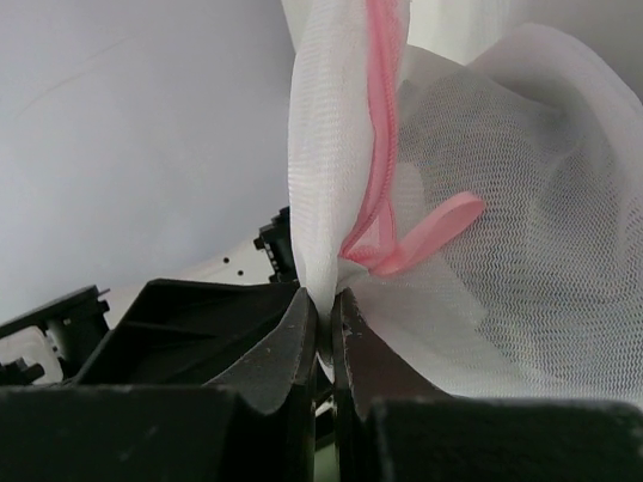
Tell me the distance between the camera and the surface at (213, 11). Answer: 68.3 cm
So how far is the surface at (213, 409) from the surface at (251, 215)? Answer: 89.8 cm
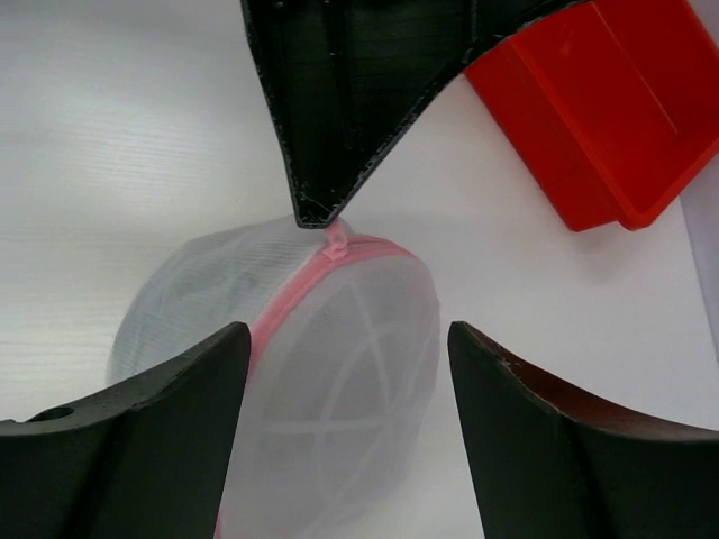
Tell me the distance between the camera and the surface at (226, 233). Answer: 32.2 cm
So how far is the surface at (482, 239) from the surface at (677, 34)? Answer: 37.0 cm
